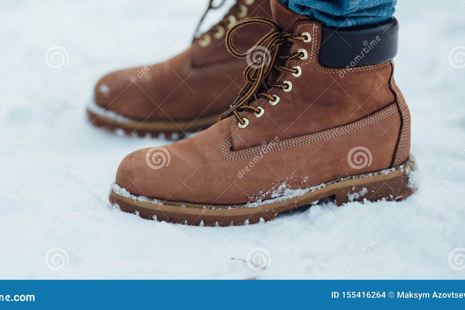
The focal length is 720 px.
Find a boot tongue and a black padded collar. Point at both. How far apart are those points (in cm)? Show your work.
Boot tongue: pixel (284, 14), depth ≈ 68.8 cm
Black padded collar: pixel (358, 44), depth ≈ 67.7 cm
Difference in the image plane ≈ 7.5 cm
Depth difference = 68.8 - 67.7 = 1.1 cm
Total distance = sqrt(difference in the image plane^2 + depth difference^2) = sqrt(7.5^2 + 1.1^2) = 7.6 cm
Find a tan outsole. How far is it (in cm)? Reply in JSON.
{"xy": [266, 208], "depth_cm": 70.7}
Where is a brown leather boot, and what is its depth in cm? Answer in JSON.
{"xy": [286, 132], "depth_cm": 70.2}
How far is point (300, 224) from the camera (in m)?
0.700
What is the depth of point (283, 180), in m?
0.706
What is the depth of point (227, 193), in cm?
70.1
